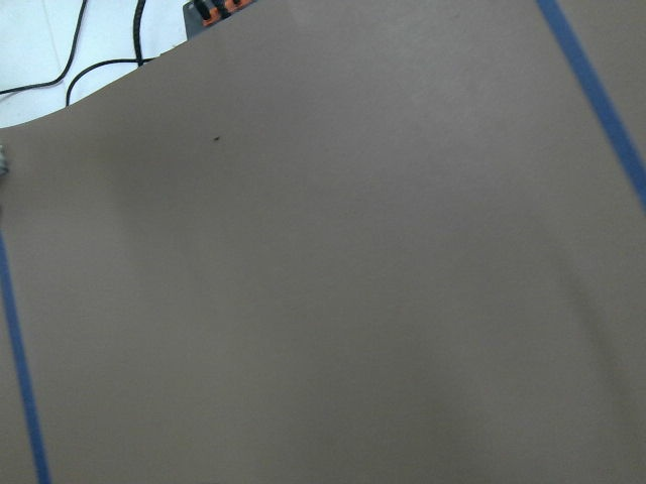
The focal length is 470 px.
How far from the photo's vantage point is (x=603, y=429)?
235mm

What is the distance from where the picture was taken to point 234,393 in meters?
0.282

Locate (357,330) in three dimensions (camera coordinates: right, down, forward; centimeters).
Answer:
(1.9, 5.2, 27.1)

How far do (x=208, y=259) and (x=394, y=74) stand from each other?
166mm

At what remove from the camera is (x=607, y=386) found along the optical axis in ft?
0.779

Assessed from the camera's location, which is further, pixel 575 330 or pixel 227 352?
pixel 227 352

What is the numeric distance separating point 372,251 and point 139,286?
15.7 centimetres

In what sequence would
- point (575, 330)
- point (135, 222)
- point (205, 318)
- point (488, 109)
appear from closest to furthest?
point (575, 330) < point (488, 109) < point (205, 318) < point (135, 222)

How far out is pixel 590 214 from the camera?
0.252 meters

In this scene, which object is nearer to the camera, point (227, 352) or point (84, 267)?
point (227, 352)

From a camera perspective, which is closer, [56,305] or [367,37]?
[367,37]

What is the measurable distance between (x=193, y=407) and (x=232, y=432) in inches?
1.17

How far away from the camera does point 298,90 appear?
1.004 feet

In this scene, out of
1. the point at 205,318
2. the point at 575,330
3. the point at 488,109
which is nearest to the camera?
the point at 575,330

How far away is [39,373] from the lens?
1.045 ft

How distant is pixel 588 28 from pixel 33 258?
391mm

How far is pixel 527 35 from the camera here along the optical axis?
0.275m

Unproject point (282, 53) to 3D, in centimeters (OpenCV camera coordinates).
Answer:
(-2.8, -12.5, 31.3)

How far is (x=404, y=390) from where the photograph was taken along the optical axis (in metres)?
0.259

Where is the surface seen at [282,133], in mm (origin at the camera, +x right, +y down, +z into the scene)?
(-27, -70, 304)

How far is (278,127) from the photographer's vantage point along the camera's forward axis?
30.5cm

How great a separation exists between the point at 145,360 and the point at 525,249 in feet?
0.791

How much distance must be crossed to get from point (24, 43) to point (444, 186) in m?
0.505
